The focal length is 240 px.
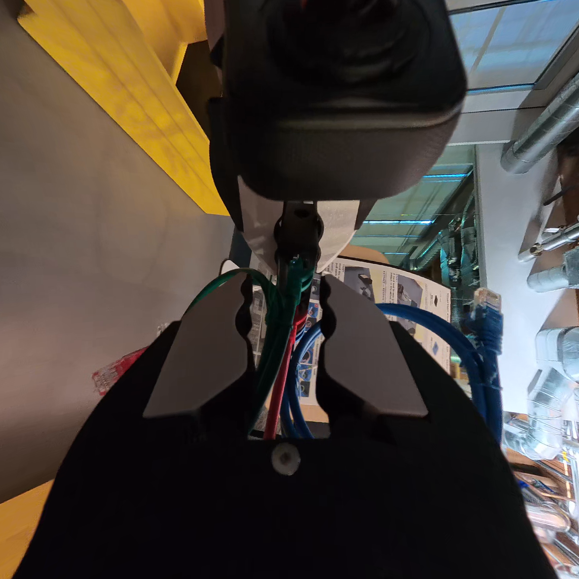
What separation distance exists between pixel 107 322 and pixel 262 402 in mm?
249

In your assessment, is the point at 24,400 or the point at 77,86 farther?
the point at 77,86

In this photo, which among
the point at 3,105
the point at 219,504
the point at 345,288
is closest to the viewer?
the point at 219,504

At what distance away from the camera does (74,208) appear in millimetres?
225

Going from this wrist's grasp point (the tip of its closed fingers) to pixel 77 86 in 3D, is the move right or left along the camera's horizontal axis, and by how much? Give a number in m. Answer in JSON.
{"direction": "left", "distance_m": 0.191}

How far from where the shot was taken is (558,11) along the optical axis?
2.029m

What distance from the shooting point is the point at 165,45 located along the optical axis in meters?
0.309

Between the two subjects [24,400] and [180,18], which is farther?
[180,18]

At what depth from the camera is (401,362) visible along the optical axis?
76mm

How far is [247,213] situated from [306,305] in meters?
0.071

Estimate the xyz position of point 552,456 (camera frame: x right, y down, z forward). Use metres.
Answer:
(2.147, 1.366, 1.985)

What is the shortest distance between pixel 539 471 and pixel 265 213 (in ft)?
15.386

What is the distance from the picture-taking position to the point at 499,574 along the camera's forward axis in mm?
37

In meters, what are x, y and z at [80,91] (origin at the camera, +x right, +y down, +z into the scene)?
(-0.192, -0.182, 0.223)

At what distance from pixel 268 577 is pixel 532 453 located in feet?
10.450

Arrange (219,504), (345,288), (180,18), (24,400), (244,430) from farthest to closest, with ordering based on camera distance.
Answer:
(180,18)
(24,400)
(345,288)
(244,430)
(219,504)

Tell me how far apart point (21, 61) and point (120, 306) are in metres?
0.214

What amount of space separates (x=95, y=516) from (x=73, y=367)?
261 millimetres

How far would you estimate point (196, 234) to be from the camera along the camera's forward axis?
409 millimetres

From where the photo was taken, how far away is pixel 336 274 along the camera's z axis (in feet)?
1.594

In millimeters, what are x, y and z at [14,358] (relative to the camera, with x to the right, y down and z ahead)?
(-216, 54, 191)

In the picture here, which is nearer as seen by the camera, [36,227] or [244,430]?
[244,430]

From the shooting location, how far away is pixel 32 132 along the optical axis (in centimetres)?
19.2

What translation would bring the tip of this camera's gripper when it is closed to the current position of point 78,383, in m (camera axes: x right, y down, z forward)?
(-0.206, 0.099, 0.094)

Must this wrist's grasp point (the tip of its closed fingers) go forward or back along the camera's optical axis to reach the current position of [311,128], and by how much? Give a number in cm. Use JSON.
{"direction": "back", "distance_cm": 10.5}

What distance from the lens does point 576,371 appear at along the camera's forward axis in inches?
76.17

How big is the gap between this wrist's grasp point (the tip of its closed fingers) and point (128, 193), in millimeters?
249
